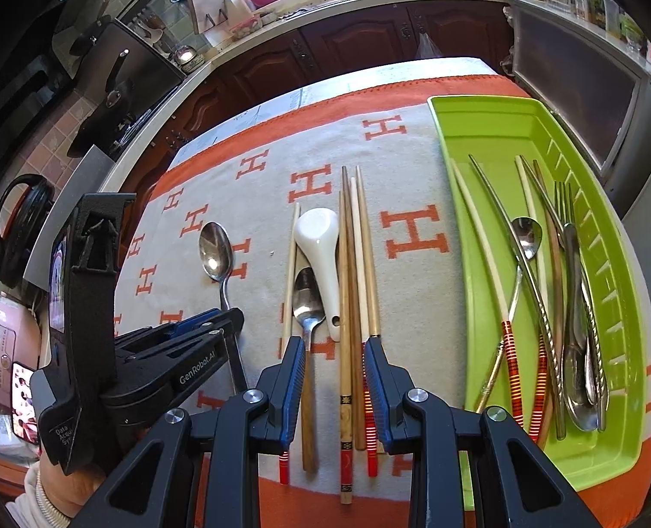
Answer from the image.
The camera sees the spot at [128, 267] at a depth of thirty-seven centimetres.
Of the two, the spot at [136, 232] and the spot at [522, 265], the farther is the spot at [136, 232].
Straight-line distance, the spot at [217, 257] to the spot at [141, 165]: fifty-two centimetres.
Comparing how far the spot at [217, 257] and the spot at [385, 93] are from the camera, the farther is the spot at [385, 93].
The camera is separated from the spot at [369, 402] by fifteen centimetres.
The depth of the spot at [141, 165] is fifty-two centimetres.
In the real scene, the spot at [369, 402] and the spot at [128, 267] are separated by forty-five centimetres, point to point.
